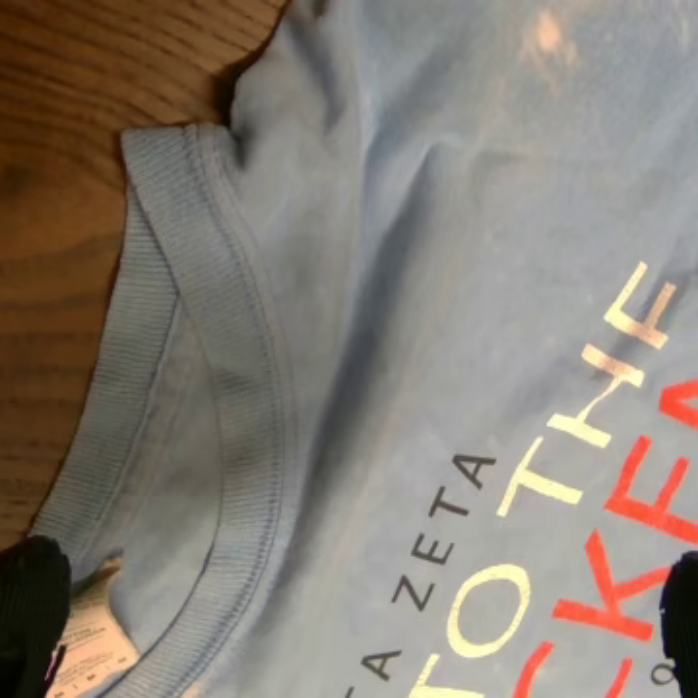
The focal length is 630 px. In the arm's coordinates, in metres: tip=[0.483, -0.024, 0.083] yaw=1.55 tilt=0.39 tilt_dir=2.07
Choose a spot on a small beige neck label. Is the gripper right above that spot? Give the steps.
Small beige neck label: at (103, 656)
Going straight down, the gripper lands at: (261, 392)
Offset right in the picture ≈ -0.047 m
Offset up in the picture ≈ -0.073 m
Picture right, in the arm's axes = (cos(yaw), sin(yaw)) = (cos(1.55), sin(1.55)) = (0.021, 1.000)
Picture up, in the arm's axes = (-sin(yaw), cos(yaw)) = (-1.000, 0.021)
Move = offset right × picture right + offset up × picture up = -0.047 × (0.021, 1.000) + (-0.073) × (-1.000, 0.021) = (0.072, -0.049) m
Goal = tip + move = (0.483, -0.024) + (0.072, -0.049) = (0.555, -0.073) m
Length of the move = √(0.072² + (-0.049)²) = 0.087 m
Lined up (within 0.02 m)? 0.087 ≥ 0.02, so no
